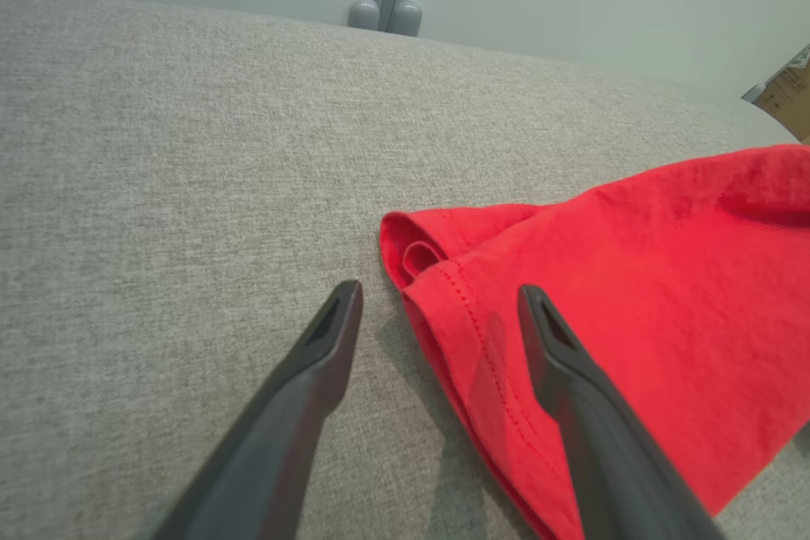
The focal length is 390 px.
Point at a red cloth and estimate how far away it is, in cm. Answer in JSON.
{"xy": [706, 285], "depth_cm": 17.1}
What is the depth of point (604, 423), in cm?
6.9
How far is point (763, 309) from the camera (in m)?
0.167
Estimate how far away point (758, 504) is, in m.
0.142
